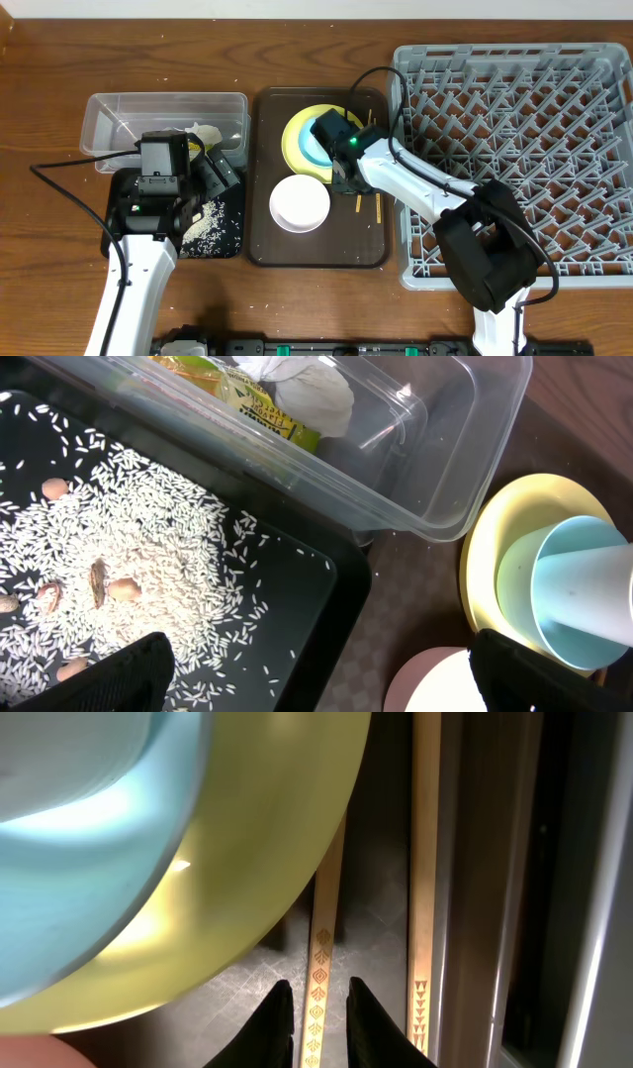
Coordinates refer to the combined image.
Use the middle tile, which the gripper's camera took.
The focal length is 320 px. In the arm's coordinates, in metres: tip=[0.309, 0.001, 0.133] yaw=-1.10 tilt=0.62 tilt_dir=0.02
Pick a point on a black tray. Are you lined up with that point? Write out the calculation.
Black tray: pixel (341, 589)
Spot straight below the gripper: (258, 599)
Gap right in the image ≈ 0.060 m
Gap up in the image ≈ 0.008 m
Image right, in the arm's axes = (cos(yaw), sin(yaw)) = (cos(-1.10), sin(-1.10)) = (0.454, -0.891)
Image up, in the arm's axes = (-sin(yaw), cos(yaw)) = (0.891, 0.454)
Move = gap right × image right + gap up × image up = 0.060 × (0.454, -0.891) + 0.008 × (0.891, 0.454) = (0.034, -0.050) m
New position = tip + move = (0.309, 0.001) + (0.034, -0.050) = (0.343, -0.049) m
Length of the move = √(0.034² + (-0.050)²) = 0.060 m
Lined up (within 0.02 m)? 0.060 ≥ 0.02, so no
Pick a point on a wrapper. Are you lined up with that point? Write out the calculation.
Wrapper: pixel (259, 404)
Spot straight below the gripper: (258, 599)
Gap right in the image ≈ -0.005 m
Gap up in the image ≈ 0.131 m
Image right, in the arm's axes = (cos(yaw), sin(yaw)) = (cos(-1.10), sin(-1.10)) = (0.454, -0.891)
Image up, in the arm's axes = (-sin(yaw), cos(yaw)) = (0.891, 0.454)
Move = gap right × image right + gap up × image up = -0.005 × (0.454, -0.891) + 0.131 × (0.891, 0.454) = (0.114, 0.064) m
New position = tip + move = (0.309, 0.001) + (0.114, 0.064) = (0.423, 0.065) m
Length of the move = √(0.114² + 0.064²) = 0.131 m
Lined up (within 0.02 m)? 0.131 ≥ 0.02, so no
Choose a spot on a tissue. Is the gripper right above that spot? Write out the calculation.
Tissue: pixel (316, 395)
Spot straight below the gripper: (258, 599)
Gap right in the image ≈ 0.030 m
Gap up in the image ≈ 0.136 m
Image right, in the arm's axes = (cos(yaw), sin(yaw)) = (cos(-1.10), sin(-1.10)) = (0.454, -0.891)
Image up, in the arm's axes = (-sin(yaw), cos(yaw)) = (0.891, 0.454)
Move = gap right × image right + gap up × image up = 0.030 × (0.454, -0.891) + 0.136 × (0.891, 0.454) = (0.135, 0.035) m
New position = tip + move = (0.309, 0.001) + (0.135, 0.035) = (0.444, 0.036) m
Length of the move = √(0.135² + 0.035²) = 0.139 m
Lined up (within 0.02 m)? 0.139 ≥ 0.02, so no
